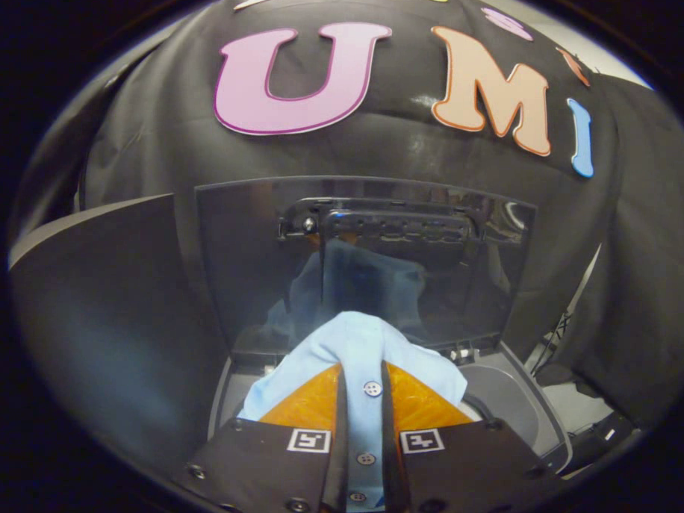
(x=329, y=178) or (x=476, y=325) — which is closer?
(x=329, y=178)

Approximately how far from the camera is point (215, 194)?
0.600 feet

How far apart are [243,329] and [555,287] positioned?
0.81m

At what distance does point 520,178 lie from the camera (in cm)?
37.9

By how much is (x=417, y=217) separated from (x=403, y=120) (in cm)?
25.1

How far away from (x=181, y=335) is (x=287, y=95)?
0.40m

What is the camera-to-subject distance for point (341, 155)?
36.0 centimetres

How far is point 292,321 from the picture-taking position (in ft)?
0.78

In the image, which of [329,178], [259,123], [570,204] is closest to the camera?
[329,178]

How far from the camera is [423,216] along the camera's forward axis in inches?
7.90

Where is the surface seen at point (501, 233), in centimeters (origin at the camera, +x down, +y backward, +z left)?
(-3.0, -21.4, -16.3)

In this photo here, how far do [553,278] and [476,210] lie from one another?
583 millimetres

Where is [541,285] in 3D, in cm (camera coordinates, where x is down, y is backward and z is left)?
(8.7, -51.5, -55.7)

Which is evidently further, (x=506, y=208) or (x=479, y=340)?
(x=479, y=340)

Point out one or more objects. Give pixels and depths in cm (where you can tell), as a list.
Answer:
- open washing machine [524,408]: 17.3 cm
- light blue shirt [360,348]
- lid [367,259]: 21.3 cm

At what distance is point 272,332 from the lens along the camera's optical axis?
9.53 inches

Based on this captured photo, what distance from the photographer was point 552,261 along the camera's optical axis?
0.48m

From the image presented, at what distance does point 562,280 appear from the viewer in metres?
0.52
